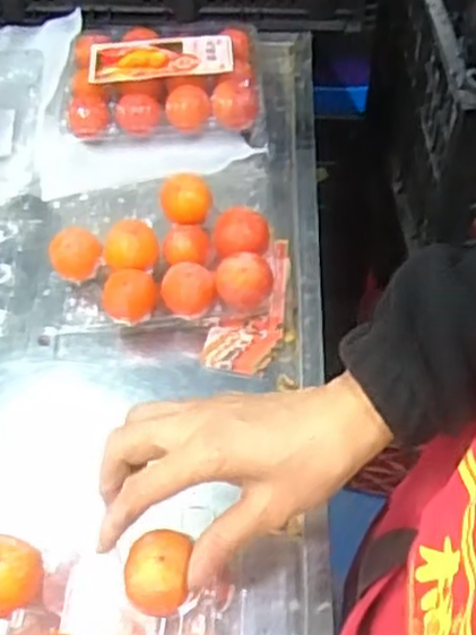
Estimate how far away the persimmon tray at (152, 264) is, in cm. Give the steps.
Endpoints: (48, 257), (272, 241)
Real span: about 18.9 cm
Span in pixels = sqrt((272 - 48)^2 + (257 - 241)^2) = 225 px
Focal length: about 800 px
Depth = focal length * real span / span in pixels = 800 * 18.9 / 225 = 67.2 cm
